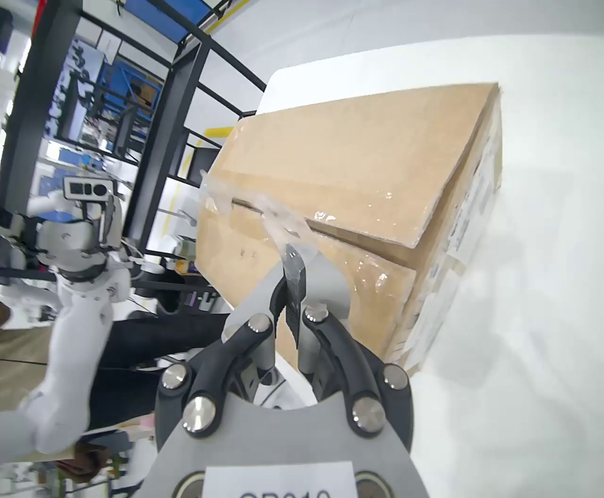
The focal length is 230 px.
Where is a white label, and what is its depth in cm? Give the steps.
Position in the image: (332, 479)
Edges: (204, 479), (355, 479)
Apparent size = 355 - 204 = 151 px
True size: about 3.5 cm
Distance = focal length * true size / apparent size = 230 * 3.5 / 151 = 5.3 cm
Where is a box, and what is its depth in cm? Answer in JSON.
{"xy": [395, 175], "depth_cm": 15.6}
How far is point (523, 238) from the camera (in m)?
0.226
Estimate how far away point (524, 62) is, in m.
0.237
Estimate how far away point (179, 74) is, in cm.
76.2
